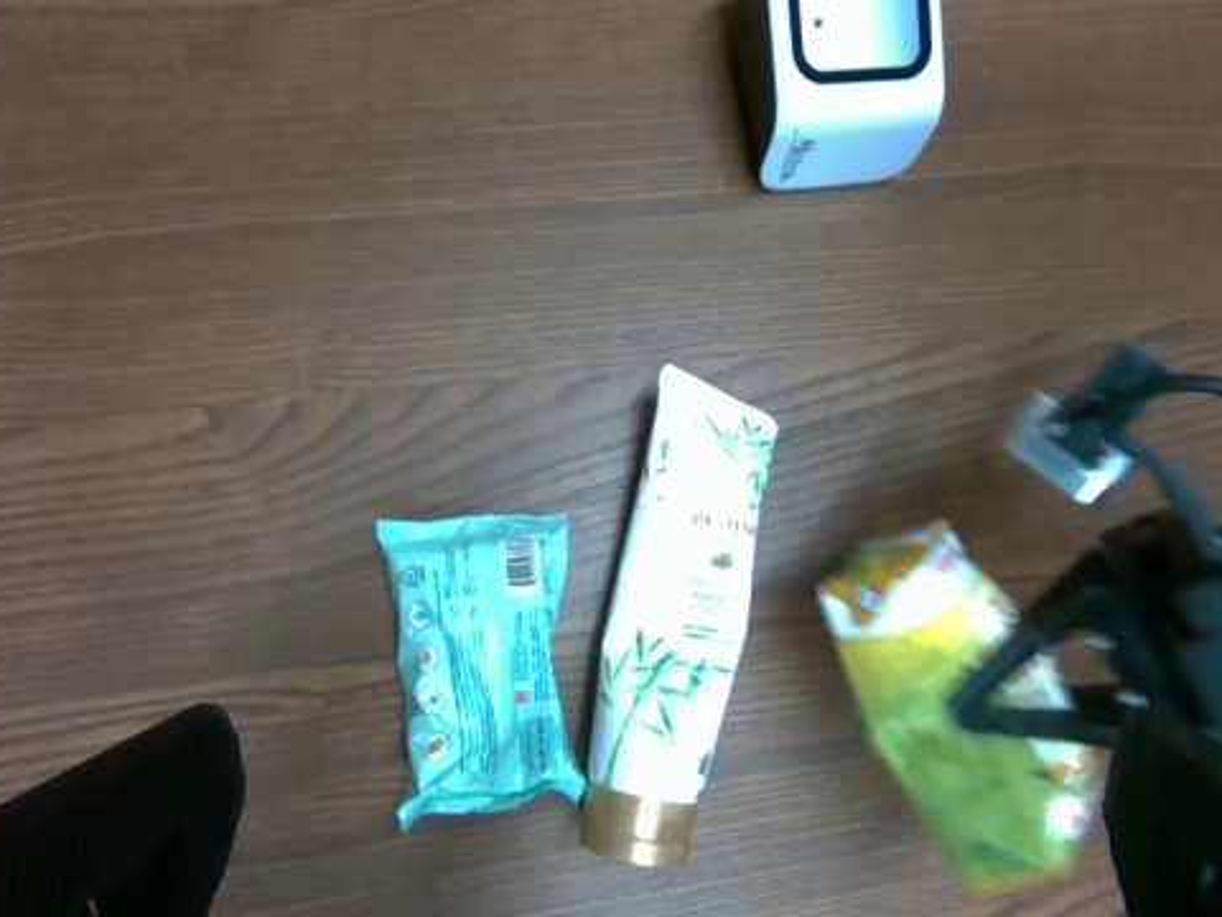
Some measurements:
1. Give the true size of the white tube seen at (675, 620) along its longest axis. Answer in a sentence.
The longest side of the white tube seen at (675, 620) is approximately 20.9 cm.
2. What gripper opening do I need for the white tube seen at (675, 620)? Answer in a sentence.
The real width of the white tube seen at (675, 620) is roughly 6.0 cm.
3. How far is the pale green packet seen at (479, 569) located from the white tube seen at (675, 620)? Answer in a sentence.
The distance separating the pale green packet seen at (479, 569) and the white tube seen at (675, 620) is roughly 8.9 cm.
